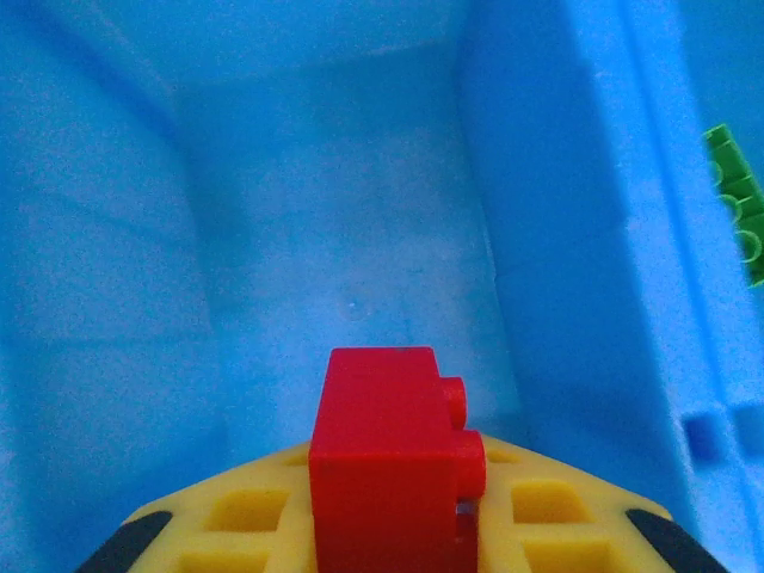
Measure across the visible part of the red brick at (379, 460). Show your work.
Actual size ≈ 2.5 cm
Endpoints: (308, 460), (485, 460)
Size in the image = 485 − 308 = 177 px
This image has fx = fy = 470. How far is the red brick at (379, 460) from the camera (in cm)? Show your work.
Distance = focal length × actual size ÷ size in the image = 470 × 2.5 ÷ 177 = 6.6 cm
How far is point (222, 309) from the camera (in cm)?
20.2
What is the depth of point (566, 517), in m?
0.069
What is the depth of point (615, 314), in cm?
10.7
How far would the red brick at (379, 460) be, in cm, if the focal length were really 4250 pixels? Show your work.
Distance = focal length × actual size ÷ size in the image = 4250 × 2.5 ÷ 177 = 60.0 cm
